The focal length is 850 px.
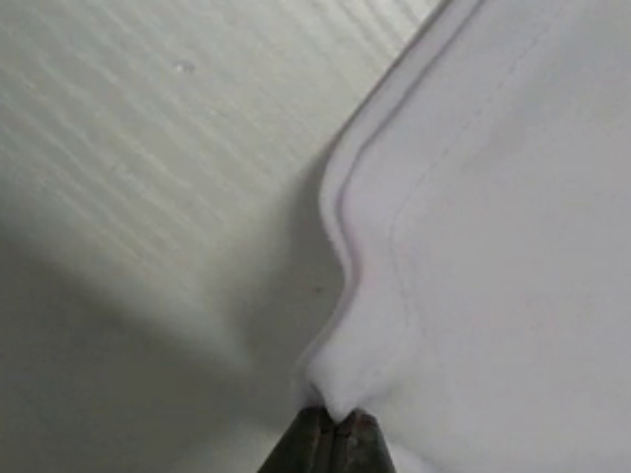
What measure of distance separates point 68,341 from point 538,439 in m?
0.102

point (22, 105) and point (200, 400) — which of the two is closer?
point (22, 105)

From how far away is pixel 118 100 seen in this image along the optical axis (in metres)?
0.140

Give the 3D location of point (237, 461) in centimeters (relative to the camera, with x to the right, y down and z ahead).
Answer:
(-1.6, 4.5, 16.9)

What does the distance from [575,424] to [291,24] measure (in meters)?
0.108

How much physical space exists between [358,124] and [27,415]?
7.9 cm

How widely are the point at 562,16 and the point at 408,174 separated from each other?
0.038 meters

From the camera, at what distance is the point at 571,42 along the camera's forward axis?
153 millimetres

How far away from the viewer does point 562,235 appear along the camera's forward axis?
168mm

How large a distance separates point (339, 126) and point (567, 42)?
0.043 meters

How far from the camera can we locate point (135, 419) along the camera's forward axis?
0.524ft

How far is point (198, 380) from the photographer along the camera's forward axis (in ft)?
0.527

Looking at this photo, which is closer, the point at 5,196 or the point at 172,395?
the point at 5,196

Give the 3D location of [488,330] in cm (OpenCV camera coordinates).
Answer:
(3.5, 1.9, 17.1)

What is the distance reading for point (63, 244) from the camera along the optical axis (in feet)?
0.476

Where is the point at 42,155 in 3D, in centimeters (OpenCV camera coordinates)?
(-4.3, -1.2, 13.9)

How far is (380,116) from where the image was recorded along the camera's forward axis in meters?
0.150

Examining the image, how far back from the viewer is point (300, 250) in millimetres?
157

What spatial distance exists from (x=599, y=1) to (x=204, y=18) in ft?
0.225

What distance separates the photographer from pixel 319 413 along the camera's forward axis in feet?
0.458

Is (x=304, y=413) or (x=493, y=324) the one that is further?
(x=493, y=324)
